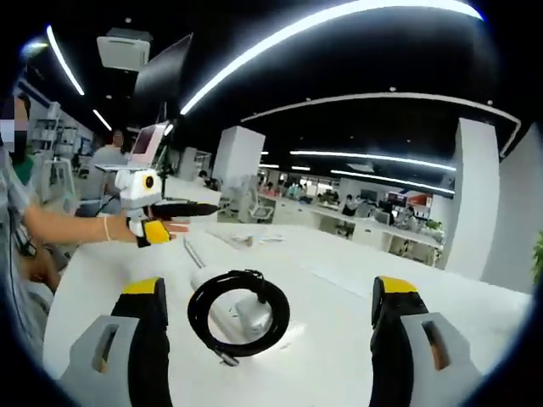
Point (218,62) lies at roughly 222cm from the camera.
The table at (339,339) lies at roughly 20cm from the camera.
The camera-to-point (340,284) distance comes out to 40cm.
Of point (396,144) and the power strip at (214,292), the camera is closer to the power strip at (214,292).
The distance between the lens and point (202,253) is 44cm.
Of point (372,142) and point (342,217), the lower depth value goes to point (342,217).
